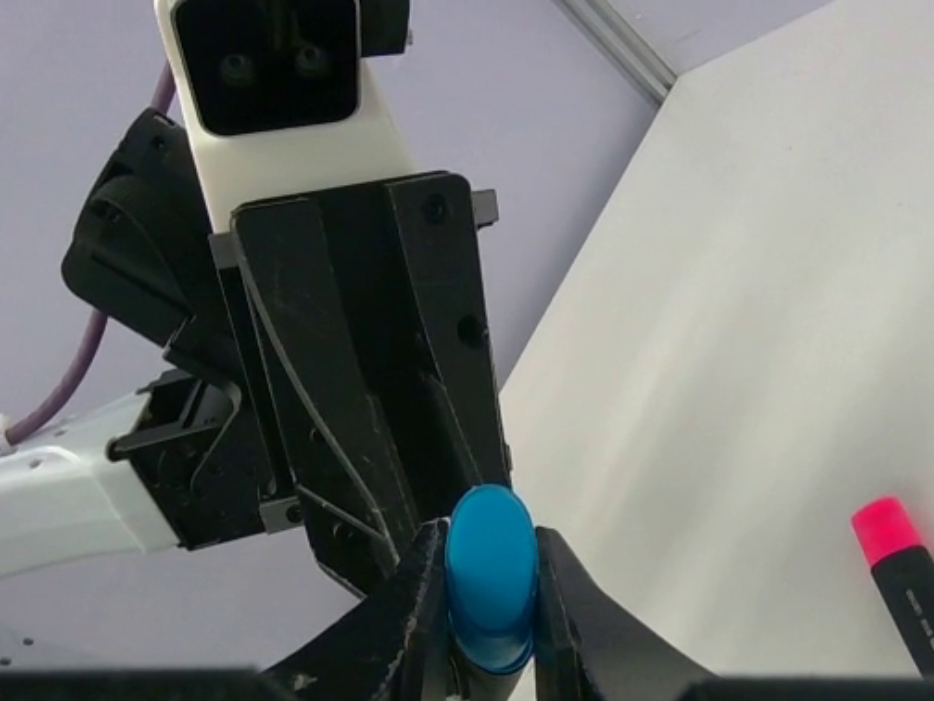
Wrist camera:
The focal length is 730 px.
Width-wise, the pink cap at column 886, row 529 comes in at 1 inch.
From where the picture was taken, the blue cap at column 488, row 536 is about 5 inches away.
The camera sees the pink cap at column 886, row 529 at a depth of 14 inches.
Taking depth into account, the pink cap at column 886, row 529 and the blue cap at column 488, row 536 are 12 inches apart.
